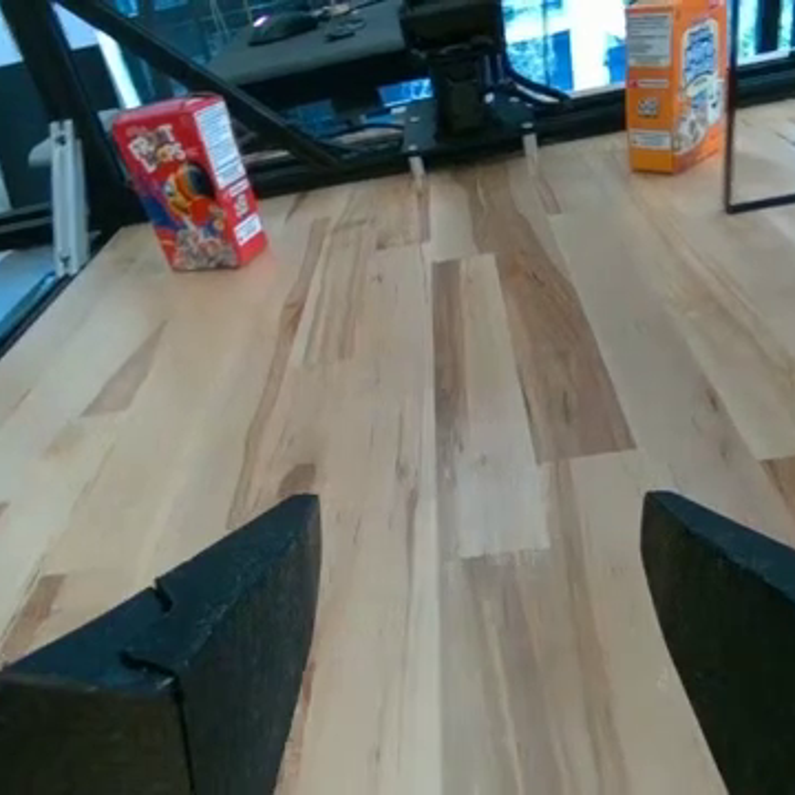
Please estimate the real-world length of the red box at x=175, y=140, taking its longest visible dimension. In mm, please.
124
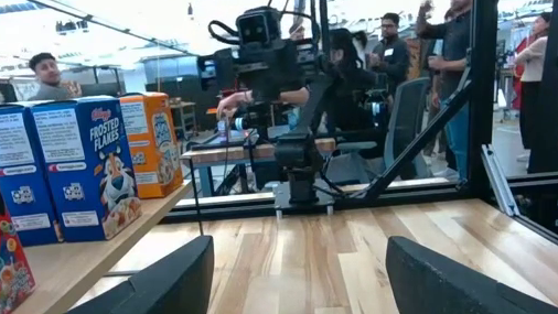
Please estimate the real-world length of the blue box at x=83, y=139, taking its longest visible dimension. In mm, please.
119
